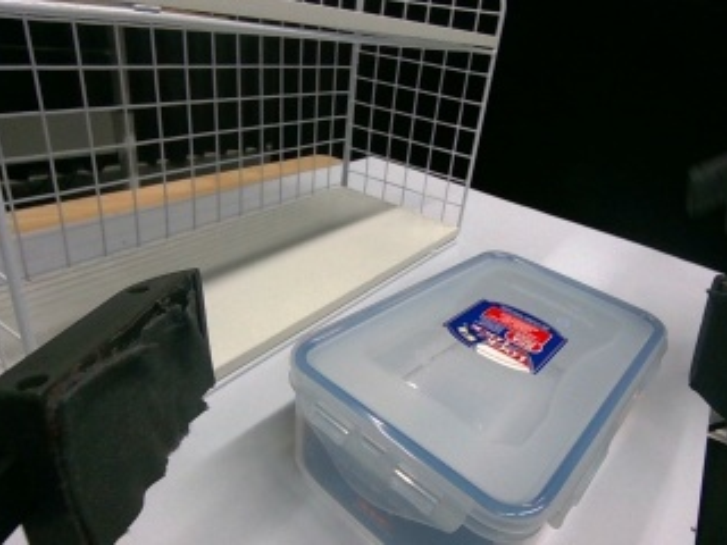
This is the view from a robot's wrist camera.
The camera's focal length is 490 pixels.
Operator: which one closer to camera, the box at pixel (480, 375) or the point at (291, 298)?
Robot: The box at pixel (480, 375)
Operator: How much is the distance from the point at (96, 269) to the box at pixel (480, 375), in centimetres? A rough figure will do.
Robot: Around 29 cm
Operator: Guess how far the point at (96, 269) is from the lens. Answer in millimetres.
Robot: Around 364 mm
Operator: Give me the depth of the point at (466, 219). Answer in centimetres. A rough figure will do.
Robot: Around 57 cm
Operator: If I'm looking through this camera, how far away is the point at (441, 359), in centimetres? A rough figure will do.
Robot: Around 22 cm
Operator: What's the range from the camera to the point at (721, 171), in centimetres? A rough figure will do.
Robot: Around 26 cm
